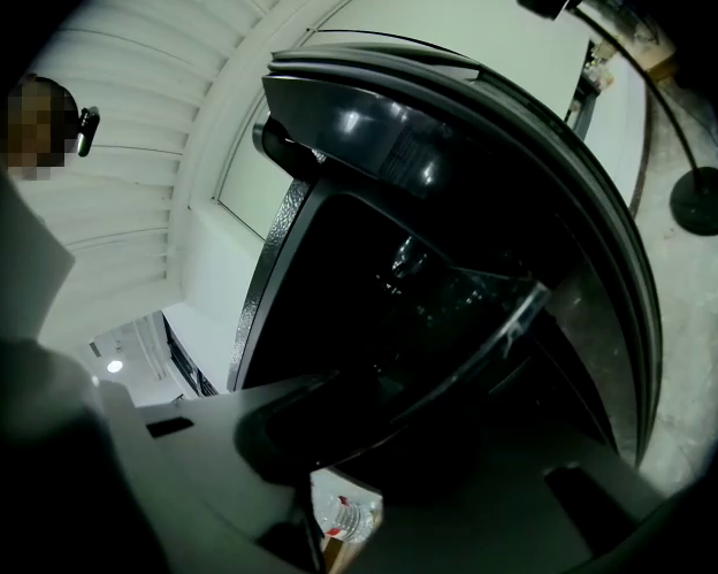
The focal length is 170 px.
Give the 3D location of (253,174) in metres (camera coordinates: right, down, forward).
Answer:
(-0.773, -0.825, 1.020)

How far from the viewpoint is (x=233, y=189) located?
112.0 cm

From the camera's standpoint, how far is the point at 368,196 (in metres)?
0.092

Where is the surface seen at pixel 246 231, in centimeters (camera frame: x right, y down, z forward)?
(-84.2, -41.2, 113.5)

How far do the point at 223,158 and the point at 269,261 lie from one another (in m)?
1.743

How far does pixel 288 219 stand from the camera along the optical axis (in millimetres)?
115

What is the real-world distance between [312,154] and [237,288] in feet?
4.279

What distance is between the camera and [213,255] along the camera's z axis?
1118mm

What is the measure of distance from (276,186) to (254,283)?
116.9 cm

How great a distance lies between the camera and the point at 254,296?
142 millimetres

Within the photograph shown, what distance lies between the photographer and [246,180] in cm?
105.4

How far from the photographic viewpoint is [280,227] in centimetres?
11.8

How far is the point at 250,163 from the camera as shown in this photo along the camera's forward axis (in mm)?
1008

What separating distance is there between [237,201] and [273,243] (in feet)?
4.933

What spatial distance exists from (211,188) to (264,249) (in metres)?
1.769

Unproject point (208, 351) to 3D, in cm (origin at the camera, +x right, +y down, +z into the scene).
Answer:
(-177.8, 77.2, 161.1)

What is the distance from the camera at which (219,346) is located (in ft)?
4.799
